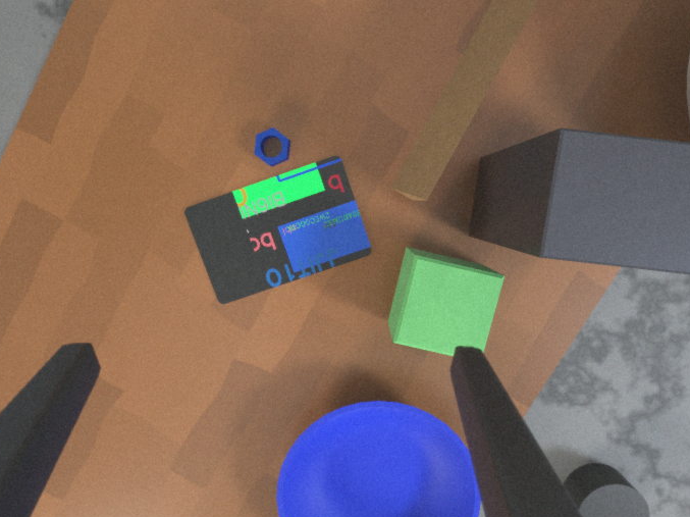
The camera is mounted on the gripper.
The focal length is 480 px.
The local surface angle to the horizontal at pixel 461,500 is 52°.
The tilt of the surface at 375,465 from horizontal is 0°.
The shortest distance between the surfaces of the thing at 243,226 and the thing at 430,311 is 17 mm.
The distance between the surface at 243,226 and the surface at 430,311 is 106 mm.
